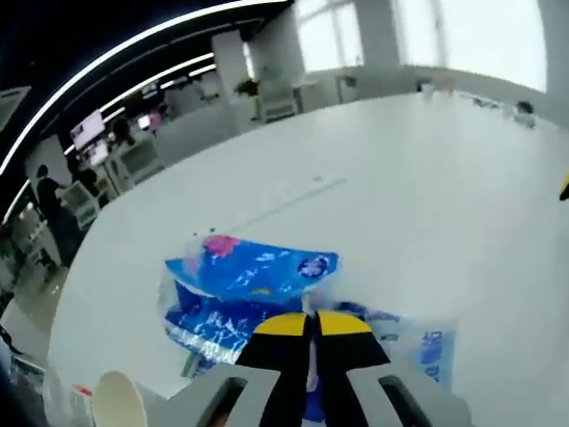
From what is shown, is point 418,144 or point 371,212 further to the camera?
point 418,144

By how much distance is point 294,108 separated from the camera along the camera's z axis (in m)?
2.837

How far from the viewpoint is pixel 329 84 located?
9.020ft

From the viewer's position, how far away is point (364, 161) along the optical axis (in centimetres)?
41.1

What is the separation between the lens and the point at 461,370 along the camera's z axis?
0.098m

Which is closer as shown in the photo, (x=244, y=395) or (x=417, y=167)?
(x=244, y=395)

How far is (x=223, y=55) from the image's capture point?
4.121 m

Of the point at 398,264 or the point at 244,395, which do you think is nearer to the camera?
the point at 244,395

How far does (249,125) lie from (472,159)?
2850 millimetres

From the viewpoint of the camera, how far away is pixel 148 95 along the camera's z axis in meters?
2.309

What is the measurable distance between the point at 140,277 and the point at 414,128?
73.9 centimetres

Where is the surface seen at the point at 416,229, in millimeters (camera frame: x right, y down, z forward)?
(164, 19, 238)

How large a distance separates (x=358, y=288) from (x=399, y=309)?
0.154 ft

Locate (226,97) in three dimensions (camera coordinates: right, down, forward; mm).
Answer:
(-1424, -2749, 4604)

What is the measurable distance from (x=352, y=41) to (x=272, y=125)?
268.1 centimetres

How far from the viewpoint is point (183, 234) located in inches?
14.36

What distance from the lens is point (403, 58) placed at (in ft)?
5.819

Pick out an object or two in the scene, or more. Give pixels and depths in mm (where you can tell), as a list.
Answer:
- paper cup (117, 408)
- white table (418, 190): 295 mm
- plastic pack (252, 279): 164 mm
